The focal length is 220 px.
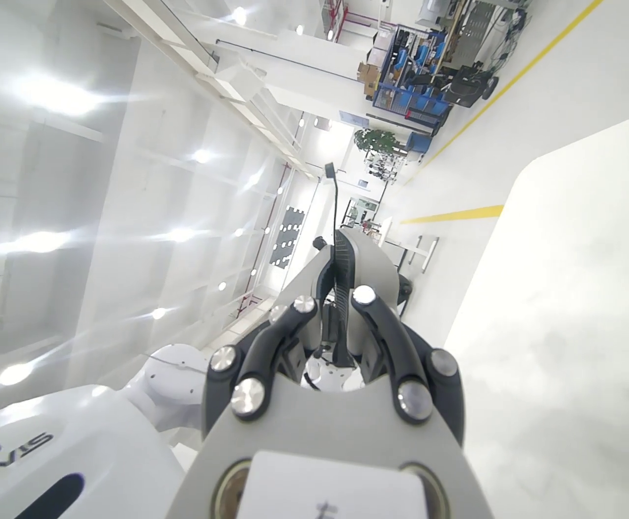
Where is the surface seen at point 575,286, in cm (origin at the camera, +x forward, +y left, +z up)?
(31.0, -34.2, -6.2)

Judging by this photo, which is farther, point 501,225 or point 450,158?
point 450,158

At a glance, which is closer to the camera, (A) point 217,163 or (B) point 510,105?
(B) point 510,105

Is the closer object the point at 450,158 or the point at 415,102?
the point at 450,158

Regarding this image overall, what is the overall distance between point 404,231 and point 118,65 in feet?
18.001

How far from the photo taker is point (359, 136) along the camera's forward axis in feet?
17.882

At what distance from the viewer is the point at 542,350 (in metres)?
0.316

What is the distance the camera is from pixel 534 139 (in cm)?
161.7

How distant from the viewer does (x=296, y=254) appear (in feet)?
25.477

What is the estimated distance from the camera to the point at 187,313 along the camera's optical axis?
5.557 metres

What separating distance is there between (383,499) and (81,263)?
523.9 cm

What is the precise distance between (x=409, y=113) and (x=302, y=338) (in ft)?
17.660

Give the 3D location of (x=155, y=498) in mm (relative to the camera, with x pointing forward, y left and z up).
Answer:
(234, 193, -277)

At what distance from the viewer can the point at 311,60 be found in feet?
14.242

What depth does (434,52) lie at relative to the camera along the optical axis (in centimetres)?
348.3

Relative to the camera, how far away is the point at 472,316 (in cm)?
49.4

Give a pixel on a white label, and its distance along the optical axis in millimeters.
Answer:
(334,485), 45 millimeters

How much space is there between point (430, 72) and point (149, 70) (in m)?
4.577
